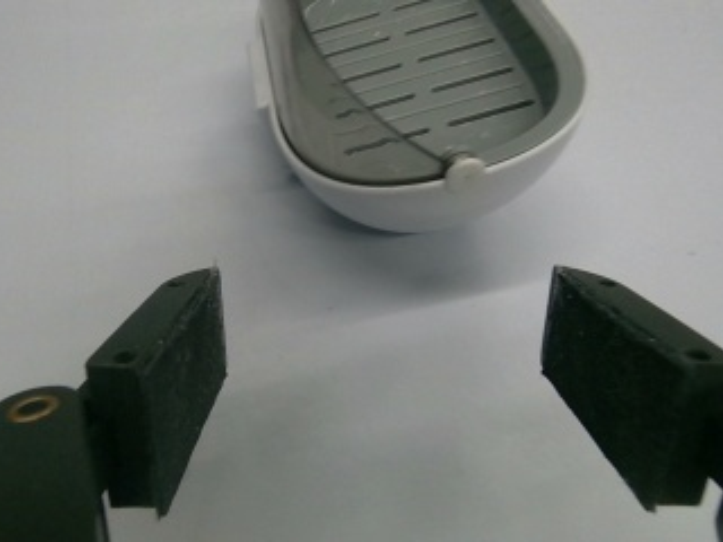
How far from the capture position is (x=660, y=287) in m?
0.170

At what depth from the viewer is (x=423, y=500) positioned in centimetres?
11.9

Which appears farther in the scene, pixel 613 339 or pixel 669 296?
pixel 669 296

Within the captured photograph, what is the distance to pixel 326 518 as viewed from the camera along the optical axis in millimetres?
114

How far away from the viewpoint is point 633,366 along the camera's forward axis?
76 millimetres

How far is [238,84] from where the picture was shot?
0.202 m

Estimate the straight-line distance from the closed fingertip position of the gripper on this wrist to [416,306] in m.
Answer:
0.040

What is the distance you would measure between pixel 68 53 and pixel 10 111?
1.64 inches

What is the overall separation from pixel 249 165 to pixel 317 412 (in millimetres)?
94

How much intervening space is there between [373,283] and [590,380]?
0.078 meters

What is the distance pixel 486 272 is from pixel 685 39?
8.35 inches

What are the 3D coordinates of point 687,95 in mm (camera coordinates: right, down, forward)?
(155, -83, 240)

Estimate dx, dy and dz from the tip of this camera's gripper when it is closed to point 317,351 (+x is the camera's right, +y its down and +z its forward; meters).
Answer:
(-0.016, 0.015, 0.024)

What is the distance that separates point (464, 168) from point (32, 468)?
0.102m

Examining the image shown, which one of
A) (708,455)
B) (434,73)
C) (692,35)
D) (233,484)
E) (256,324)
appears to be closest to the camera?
(708,455)

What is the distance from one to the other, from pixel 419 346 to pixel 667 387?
0.257ft

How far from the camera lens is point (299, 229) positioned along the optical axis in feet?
0.532

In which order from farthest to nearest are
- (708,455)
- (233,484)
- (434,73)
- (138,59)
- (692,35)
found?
(692,35), (138,59), (434,73), (233,484), (708,455)

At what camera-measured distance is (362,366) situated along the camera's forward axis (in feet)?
0.450

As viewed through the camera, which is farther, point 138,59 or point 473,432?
point 138,59

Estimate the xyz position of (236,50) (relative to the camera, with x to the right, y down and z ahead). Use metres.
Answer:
(-0.056, -0.098, 0.215)

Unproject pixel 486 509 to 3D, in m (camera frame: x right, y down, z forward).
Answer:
(0.030, 0.058, 0.120)

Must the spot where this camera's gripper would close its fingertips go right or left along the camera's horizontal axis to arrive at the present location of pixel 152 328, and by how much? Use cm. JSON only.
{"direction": "left", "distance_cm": 3.5}

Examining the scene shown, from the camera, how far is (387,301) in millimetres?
151

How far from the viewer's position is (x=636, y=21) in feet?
0.905

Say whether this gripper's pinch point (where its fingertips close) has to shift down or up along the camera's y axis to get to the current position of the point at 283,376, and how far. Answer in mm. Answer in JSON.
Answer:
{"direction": "down", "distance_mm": 21}

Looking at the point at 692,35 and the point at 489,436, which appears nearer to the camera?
the point at 489,436
